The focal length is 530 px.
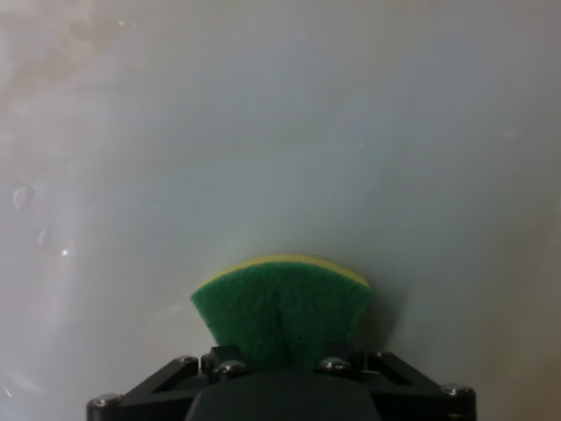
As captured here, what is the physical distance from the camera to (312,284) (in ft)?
0.61

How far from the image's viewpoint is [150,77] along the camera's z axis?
0.26 meters

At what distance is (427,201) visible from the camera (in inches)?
10.26

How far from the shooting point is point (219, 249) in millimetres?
260

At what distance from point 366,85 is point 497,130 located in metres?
0.07

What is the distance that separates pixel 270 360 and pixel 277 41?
15.5cm

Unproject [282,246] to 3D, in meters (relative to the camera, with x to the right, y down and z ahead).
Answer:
(0.001, 0.018, 0.261)

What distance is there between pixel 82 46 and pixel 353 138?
137 millimetres

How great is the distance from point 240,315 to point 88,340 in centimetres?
11.7

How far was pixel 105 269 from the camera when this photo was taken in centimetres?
25.9

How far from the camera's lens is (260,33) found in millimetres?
255

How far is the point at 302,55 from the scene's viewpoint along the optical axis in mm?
256

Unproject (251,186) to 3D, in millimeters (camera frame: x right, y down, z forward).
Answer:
(-14, -12, 259)

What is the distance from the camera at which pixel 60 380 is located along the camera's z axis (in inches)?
10.25

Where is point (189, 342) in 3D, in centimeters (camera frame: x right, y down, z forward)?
(-4.4, 6.5, 26.1)

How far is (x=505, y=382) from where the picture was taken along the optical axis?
265mm

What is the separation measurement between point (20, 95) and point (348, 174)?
0.16m

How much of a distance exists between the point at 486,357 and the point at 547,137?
11.3 cm
